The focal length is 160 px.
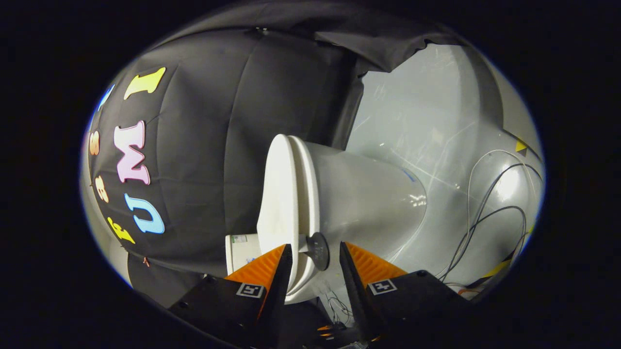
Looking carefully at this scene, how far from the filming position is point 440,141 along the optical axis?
0.27 m

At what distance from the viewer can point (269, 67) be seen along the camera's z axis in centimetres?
47.9

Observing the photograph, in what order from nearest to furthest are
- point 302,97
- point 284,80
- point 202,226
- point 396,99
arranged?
point 396,99
point 284,80
point 302,97
point 202,226

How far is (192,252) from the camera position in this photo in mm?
745

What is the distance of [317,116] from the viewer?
2.247ft

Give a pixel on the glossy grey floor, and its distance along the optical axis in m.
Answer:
(427, 126), 0.308 m

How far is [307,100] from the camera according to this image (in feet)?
2.06

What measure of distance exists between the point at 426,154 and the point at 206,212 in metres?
0.95

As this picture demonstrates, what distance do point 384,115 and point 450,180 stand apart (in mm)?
331

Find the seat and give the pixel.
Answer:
(306,194)

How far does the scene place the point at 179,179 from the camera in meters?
0.55

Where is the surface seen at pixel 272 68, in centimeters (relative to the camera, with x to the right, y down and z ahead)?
(-17.8, -54.6, 48.7)

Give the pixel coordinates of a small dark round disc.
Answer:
(318, 251)

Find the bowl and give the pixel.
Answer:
(368, 203)

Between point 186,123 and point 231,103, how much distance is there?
219 mm

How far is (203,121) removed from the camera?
49.3 cm

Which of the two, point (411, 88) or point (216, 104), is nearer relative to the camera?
point (411, 88)

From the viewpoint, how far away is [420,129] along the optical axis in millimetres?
331

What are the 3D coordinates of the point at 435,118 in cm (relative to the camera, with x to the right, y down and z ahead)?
(30.1, -17.7, 28.0)

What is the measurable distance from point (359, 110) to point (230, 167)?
624mm

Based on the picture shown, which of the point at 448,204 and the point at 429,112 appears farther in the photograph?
the point at 429,112
